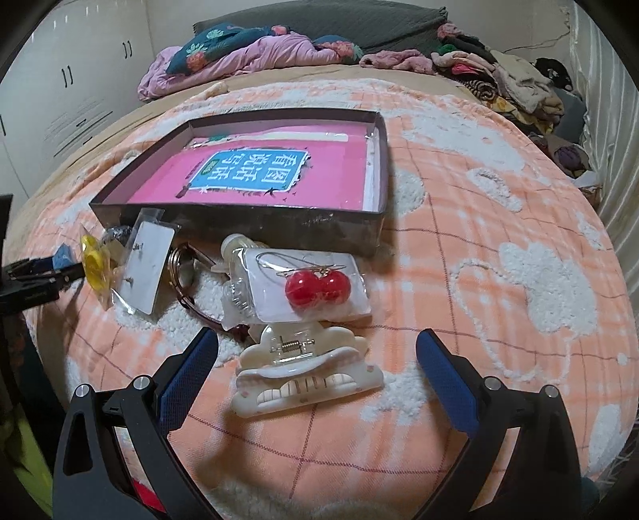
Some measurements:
* **sensor-to-book at pixel column 255, row 173 distance:** 237 millimeters
* **sensor-to-spot at pixel column 401, row 283 distance:** 153 millimeters
* **sensor-to-spot at pixel column 465, row 240 distance:** 167 millimeters
